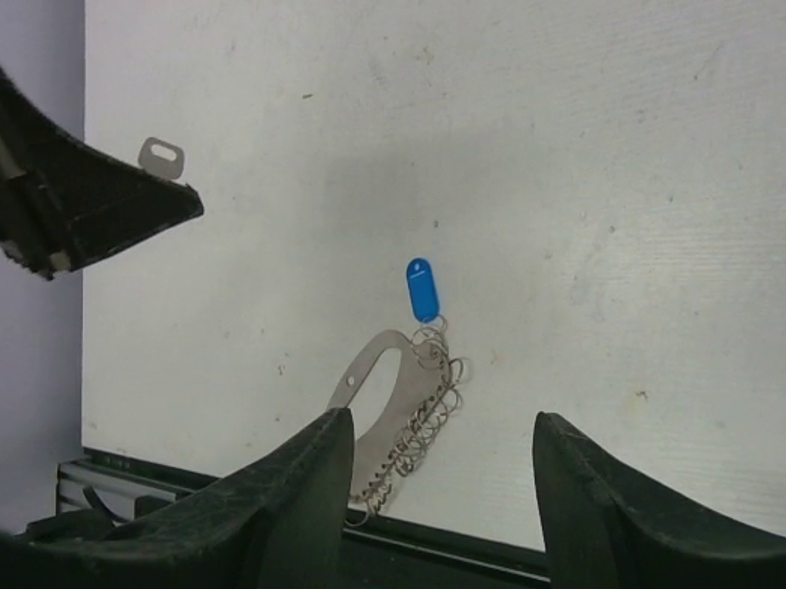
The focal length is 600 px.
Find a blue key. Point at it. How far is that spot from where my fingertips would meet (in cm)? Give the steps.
Where the fingertips would meet: at (441, 421), depth ≈ 14.9 cm
Blue key: at (423, 299), depth ≈ 43.7 cm
Forward = object depth - fingertip depth = 43.7 - 14.9 = 28.8 cm
Right of the fingertips ≈ -1.9 cm
Down from the fingertips ≈ -5.3 cm
Straight-line distance = √(forward² + right² + down²) = √(28.8² + (-1.9)² + (-5.3)²) = 29.3 cm
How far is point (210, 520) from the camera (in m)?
0.076
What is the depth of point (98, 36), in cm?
70.6
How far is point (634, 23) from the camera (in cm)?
35.4
